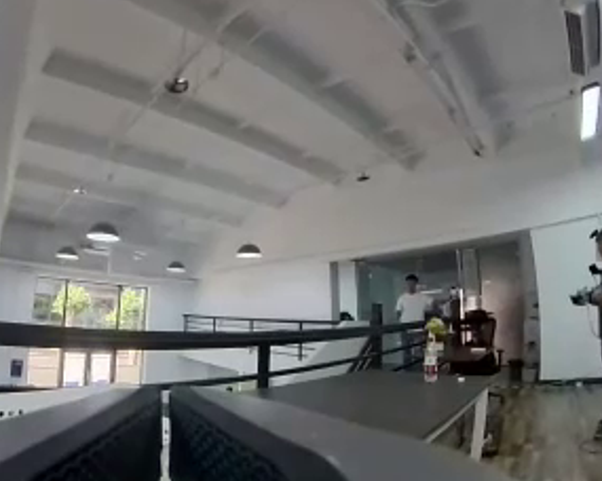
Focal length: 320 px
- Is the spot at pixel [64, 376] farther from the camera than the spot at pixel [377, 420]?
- Yes.
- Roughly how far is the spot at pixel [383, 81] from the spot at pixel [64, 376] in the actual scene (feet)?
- Approximately 26.7 feet.
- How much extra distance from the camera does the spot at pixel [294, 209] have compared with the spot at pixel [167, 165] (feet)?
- Approximately 7.2 feet.
